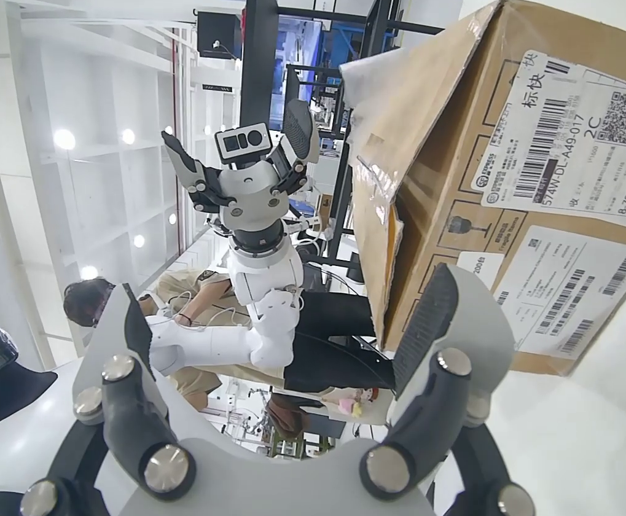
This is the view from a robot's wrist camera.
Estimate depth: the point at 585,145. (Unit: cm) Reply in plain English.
From the viewpoint of this photo, the point at 585,145 is 18 centimeters away.
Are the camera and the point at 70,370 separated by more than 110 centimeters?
no
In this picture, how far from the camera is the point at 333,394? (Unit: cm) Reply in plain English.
The point at 333,394 sits 131 centimeters from the camera.
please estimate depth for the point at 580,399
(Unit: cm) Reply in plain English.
The point at 580,399 is at a depth of 24 centimeters.
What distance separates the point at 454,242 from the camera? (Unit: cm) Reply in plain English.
The depth of the point at 454,242 is 22 centimeters.
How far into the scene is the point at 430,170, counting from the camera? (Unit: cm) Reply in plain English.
From where the picture was taken, the point at 430,170 is about 22 centimeters away.
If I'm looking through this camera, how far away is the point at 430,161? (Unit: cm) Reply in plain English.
The point at 430,161 appears at a camera distance of 22 centimeters.
